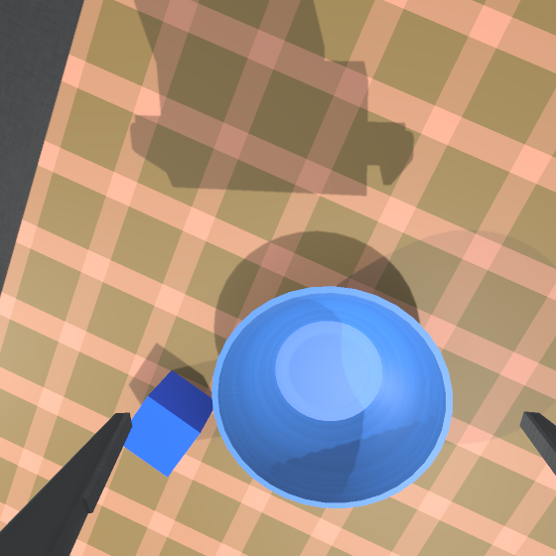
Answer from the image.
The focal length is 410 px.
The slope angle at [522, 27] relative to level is 0°.
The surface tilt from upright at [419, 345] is 21°.
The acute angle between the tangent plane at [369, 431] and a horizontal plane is 46°.
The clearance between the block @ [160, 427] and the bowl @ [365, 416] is 1.4 centimeters.
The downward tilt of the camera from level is 77°.
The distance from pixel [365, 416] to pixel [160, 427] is 11.0 centimeters.
